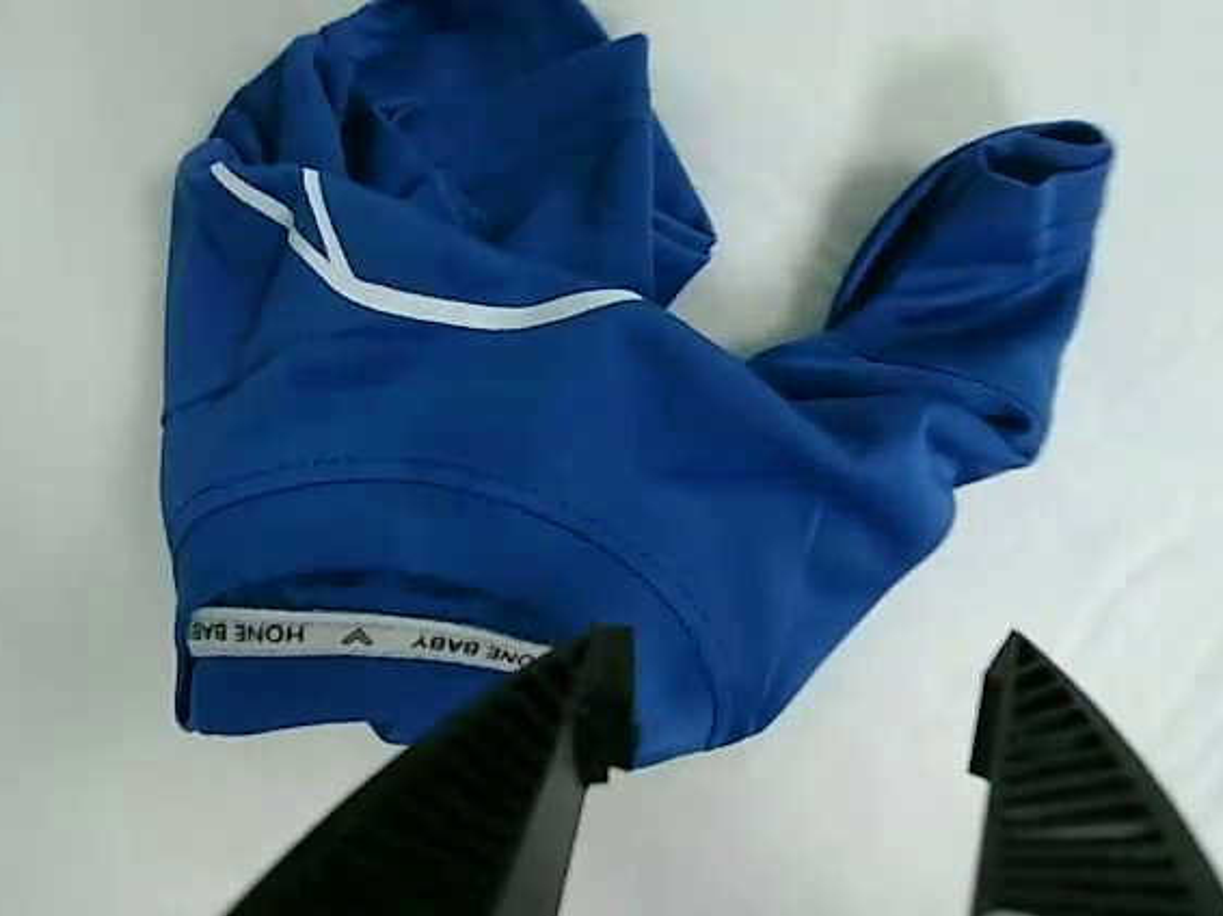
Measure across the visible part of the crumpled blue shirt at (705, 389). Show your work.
Physical span ≈ 18.0 cm
Opposite edges: (166, 351), (1052, 415)
Span in the image = sqrt((1052 - 166)^2 + (415 - 351)^2) = 888 px
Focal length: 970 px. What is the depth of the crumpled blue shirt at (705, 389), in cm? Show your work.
Distance from the camera = focal length * physical span / span in the image = 970 * 18.0 / 888 = 19.7 cm
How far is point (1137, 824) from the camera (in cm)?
9.1
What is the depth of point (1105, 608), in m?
0.215
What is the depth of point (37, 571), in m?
0.243
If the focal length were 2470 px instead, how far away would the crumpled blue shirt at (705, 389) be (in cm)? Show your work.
Distance from the camera = focal length * physical span / span in the image = 2470 * 18.0 / 888 = 50.1 cm
